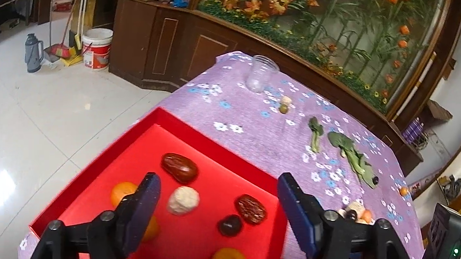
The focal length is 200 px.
Compute the real length of the big brown date at (180, 166).
47 millimetres

In the real world, how wide is the big brown date at (180, 166)?
29 millimetres

Looking at this photo, is the big brown date at (180, 166) or the purple cloth farther from where the picture was taken?
the purple cloth

